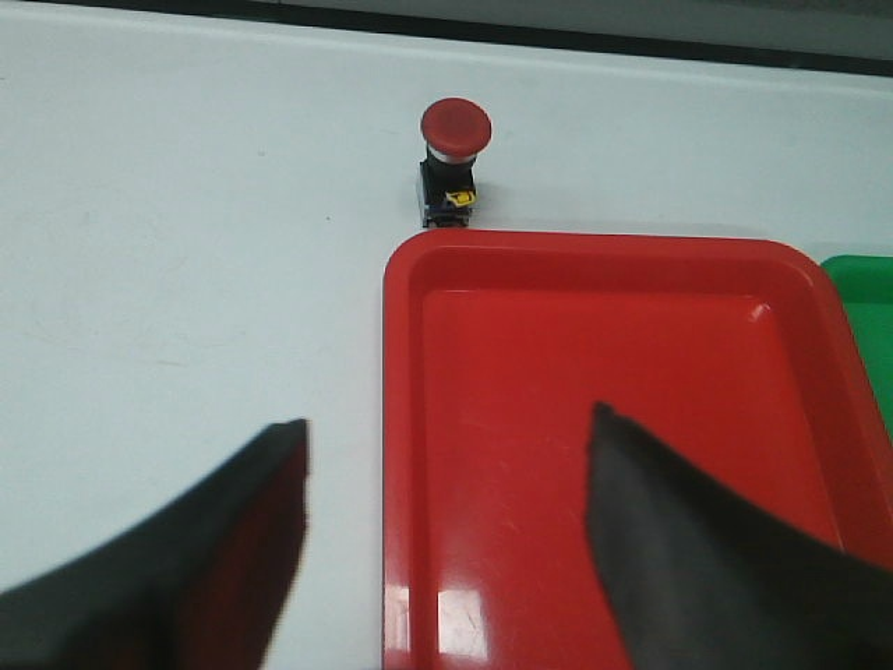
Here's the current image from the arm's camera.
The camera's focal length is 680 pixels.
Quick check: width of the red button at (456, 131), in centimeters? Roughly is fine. 4 centimeters.
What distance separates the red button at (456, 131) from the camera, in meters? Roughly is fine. 0.37 meters.
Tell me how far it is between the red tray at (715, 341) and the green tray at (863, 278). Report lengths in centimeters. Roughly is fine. 10 centimeters.
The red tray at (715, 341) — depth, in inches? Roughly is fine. 16 inches.
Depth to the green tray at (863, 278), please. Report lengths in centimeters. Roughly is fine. 42 centimeters.
